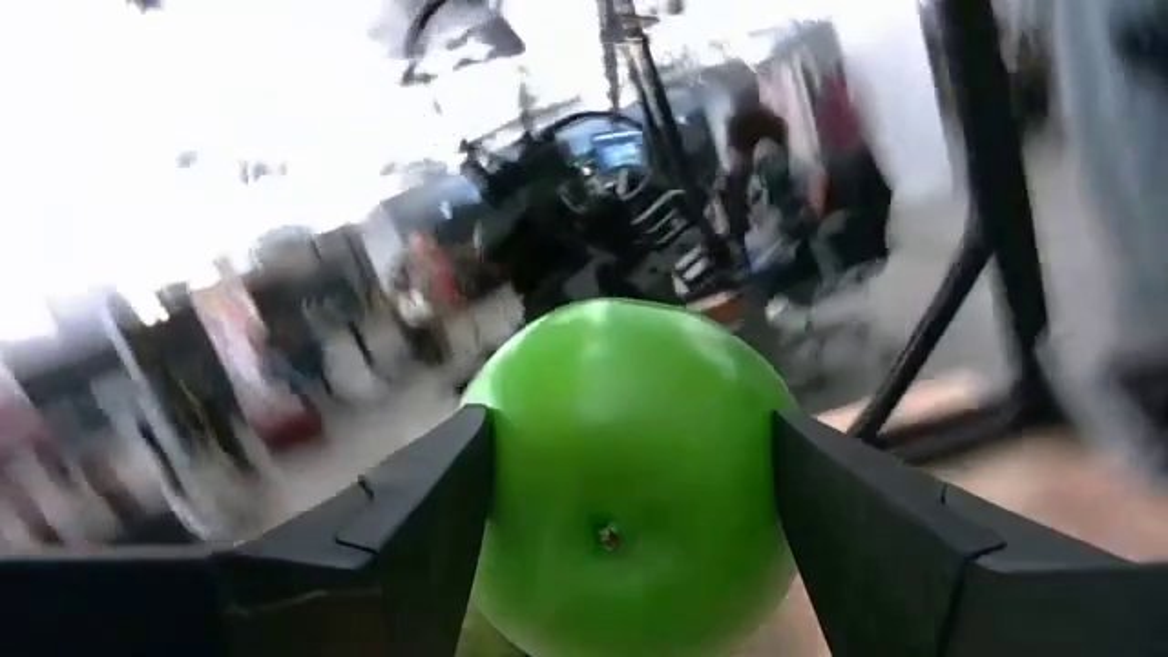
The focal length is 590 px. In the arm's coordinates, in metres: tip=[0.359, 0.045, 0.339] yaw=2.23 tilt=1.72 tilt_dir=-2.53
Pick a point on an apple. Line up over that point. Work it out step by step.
Apple: at (628, 479)
Where the gripper would land: (642, 436)
Offset right in the picture ≈ -0.003 m
Offset up in the picture ≈ -0.018 m
Picture right, in the arm's axes = (cos(yaw), sin(yaw)) = (cos(2.23), sin(2.23)) = (-0.612, 0.790)
Picture up, in the arm's axes = (-sin(yaw), cos(yaw)) = (-0.790, -0.612)
Move = offset right × picture right + offset up × picture up = -0.003 × (-0.612, 0.790) + (-0.018) × (-0.790, -0.612) = (0.016, 0.009) m
Target = tip + move = (0.359, 0.045) + (0.016, 0.009) = (0.375, 0.054) m
Distance to move = √(0.016² + 0.009²) = 0.018 m
Lined up before the move (within 0.02 m)? 0.018 < 0.02, so yes
